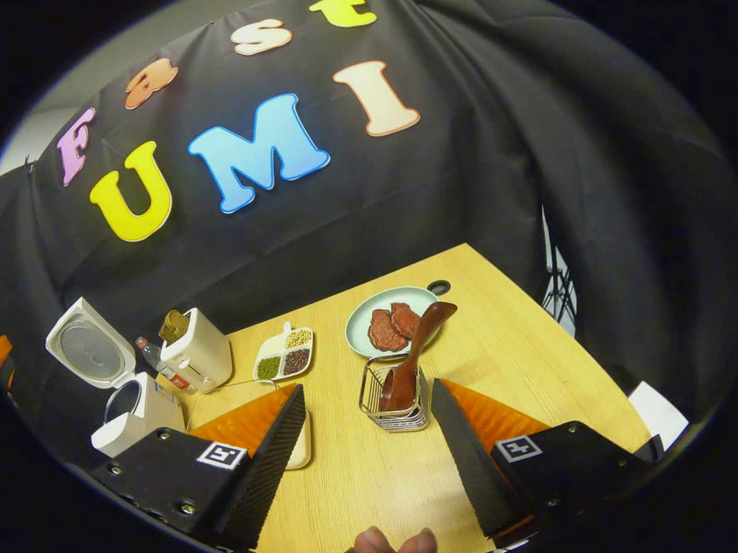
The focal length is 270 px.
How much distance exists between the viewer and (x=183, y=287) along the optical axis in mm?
699

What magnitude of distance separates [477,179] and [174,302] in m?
1.05

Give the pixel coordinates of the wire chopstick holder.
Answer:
(404, 422)

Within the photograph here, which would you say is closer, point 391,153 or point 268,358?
point 268,358

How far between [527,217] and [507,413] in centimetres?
74.3

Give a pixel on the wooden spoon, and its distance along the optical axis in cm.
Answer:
[415, 354], 27.9 cm

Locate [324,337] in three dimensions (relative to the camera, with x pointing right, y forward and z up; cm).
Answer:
(-10.0, 56.6, -15.5)

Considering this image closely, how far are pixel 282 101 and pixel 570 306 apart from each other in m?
1.18

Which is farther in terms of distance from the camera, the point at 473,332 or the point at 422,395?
the point at 473,332

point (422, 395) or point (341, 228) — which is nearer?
point (422, 395)

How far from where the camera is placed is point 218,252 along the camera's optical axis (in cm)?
69.1

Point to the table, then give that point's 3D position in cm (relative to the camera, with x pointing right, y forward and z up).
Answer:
(493, 362), at (19.5, 35.9, -15.2)

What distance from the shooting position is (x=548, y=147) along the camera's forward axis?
0.47m

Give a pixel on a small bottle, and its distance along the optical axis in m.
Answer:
(153, 359), 0.444 m

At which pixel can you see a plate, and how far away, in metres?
[361, 317], 0.559 metres

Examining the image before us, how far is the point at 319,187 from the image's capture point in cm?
67.1

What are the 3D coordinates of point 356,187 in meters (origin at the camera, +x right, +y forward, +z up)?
(-0.032, 0.682, 0.277)

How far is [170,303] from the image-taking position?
2.307ft

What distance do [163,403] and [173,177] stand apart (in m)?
0.68

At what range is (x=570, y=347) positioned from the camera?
12.16 inches

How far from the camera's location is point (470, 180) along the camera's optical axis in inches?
26.29

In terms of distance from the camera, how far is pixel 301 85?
51.7cm
